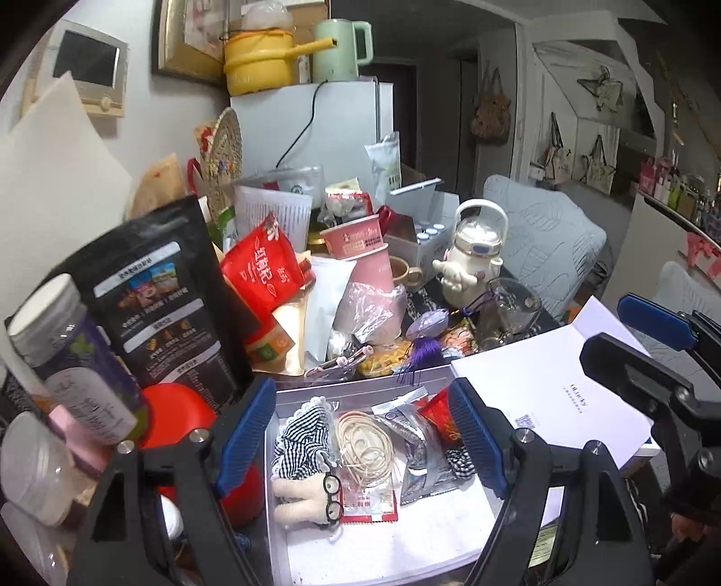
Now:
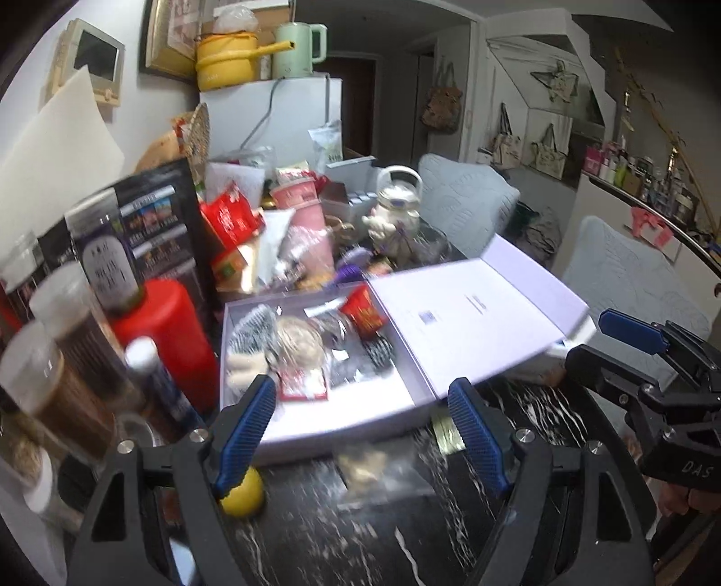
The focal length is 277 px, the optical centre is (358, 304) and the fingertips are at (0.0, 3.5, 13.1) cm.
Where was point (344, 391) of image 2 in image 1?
[416, 508]
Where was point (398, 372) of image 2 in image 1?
[481, 481]
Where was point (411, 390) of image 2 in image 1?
[493, 504]
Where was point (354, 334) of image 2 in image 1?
[436, 445]
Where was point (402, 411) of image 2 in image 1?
[489, 541]
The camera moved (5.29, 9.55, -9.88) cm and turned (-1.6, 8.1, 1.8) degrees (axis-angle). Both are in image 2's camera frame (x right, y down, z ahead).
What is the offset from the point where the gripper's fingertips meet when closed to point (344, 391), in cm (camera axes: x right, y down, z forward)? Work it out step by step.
Match in image 1: (416, 508)
Lens distortion: too large to triangulate
Estimated depth ≈ 33.7 cm
Right of the camera ≈ -1.9 cm
Down from the camera ≈ 10.9 cm
Offset = (right, down, depth) − fingertips = (-1.9, 10.9, 33.7) − (0.0, 3.5, 13.1) = (-1.9, 7.4, 20.6) cm
Is that point where the fingertips would close? no
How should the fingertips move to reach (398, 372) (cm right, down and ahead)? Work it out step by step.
Match in image 1: (481, 481)
Lens distortion: too large to triangulate
Estimated depth ≈ 36.1 cm
Right of the camera ≈ 5.3 cm
Down from the camera ≈ 9.0 cm
Offset = (right, down, depth) − fingertips = (5.3, 9.0, 36.1) − (0.0, 3.5, 13.1) = (5.3, 5.5, 23.0) cm
Is that point where the fingertips would close? no
